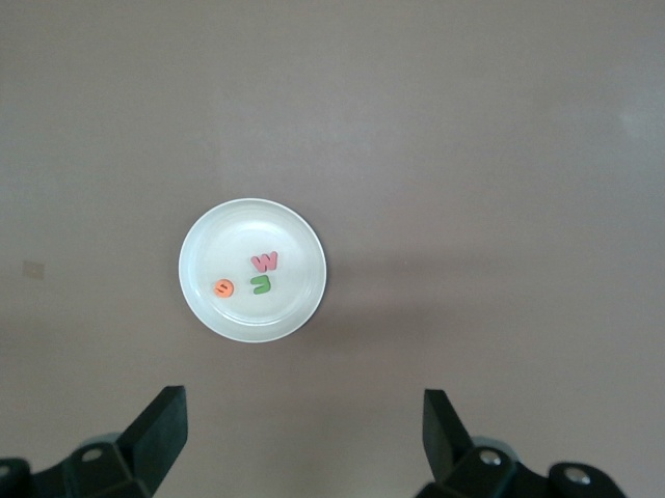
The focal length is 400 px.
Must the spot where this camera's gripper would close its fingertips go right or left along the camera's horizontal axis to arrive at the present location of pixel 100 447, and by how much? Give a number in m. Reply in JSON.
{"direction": "left", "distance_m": 0.053}

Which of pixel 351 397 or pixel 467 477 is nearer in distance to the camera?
pixel 467 477

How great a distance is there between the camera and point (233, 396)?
1.933 ft

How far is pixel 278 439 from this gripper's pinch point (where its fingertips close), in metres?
0.492

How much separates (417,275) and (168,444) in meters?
0.461

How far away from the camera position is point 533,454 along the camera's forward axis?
1.934ft

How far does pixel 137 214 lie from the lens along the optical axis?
553 millimetres

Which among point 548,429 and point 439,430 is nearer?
point 439,430

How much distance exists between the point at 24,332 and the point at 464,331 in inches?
25.02

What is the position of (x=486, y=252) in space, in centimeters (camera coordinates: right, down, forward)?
(21.0, 0.3, 55.6)

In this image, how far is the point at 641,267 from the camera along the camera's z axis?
557mm

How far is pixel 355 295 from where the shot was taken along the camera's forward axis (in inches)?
22.27

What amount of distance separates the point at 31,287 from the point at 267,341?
349mm

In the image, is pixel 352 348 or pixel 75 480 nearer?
pixel 75 480

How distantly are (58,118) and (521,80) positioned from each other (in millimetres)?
618

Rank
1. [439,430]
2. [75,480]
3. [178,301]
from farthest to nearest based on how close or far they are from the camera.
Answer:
[178,301] > [439,430] > [75,480]

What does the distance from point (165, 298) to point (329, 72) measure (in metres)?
0.385

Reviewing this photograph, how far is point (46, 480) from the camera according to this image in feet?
0.336

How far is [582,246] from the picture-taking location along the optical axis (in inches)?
21.78

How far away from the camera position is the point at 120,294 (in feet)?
1.868

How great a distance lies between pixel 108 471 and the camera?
3.92 inches

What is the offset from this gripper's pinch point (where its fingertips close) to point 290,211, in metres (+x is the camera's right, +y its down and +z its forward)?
(-0.048, -0.111, 0.362)

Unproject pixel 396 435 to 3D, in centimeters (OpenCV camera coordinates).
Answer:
(9.0, 27.3, 59.1)

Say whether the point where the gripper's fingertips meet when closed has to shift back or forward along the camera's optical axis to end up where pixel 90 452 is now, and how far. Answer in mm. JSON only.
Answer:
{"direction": "back", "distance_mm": 60}

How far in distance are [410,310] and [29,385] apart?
0.571 metres

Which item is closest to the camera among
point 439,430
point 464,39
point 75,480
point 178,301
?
point 75,480

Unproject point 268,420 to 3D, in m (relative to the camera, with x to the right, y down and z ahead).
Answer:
(-0.099, 0.252, 0.593)
